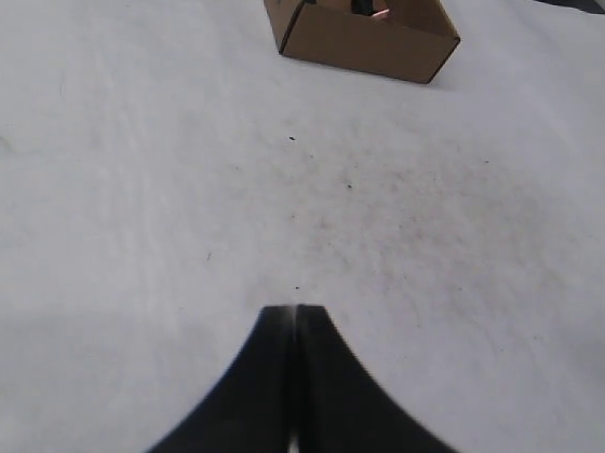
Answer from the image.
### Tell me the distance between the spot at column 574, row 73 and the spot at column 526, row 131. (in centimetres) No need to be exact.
About 19 cm

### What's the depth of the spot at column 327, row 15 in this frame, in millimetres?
About 400 mm

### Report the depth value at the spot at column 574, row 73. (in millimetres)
About 630 mm

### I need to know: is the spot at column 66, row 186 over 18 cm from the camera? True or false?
True

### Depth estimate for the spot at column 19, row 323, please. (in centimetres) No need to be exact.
About 23 cm

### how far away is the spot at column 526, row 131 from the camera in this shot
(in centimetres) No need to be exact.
About 51 cm

